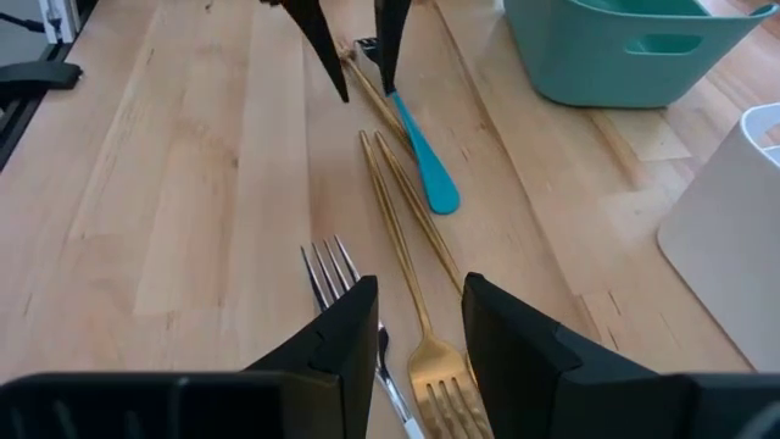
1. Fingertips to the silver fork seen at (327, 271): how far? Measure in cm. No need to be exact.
12
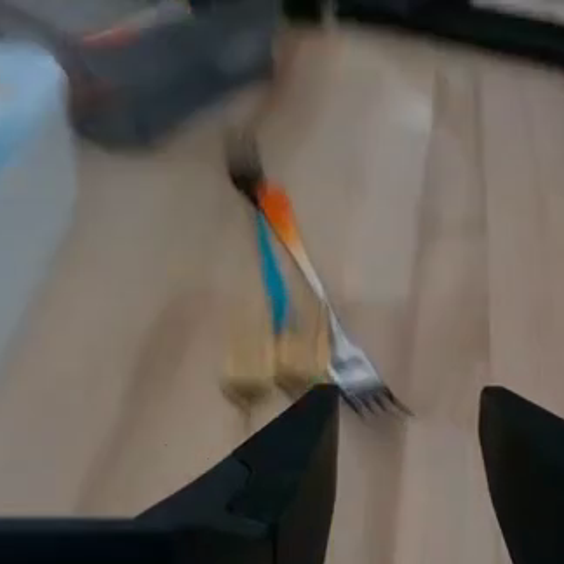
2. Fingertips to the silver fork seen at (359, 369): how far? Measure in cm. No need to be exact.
20
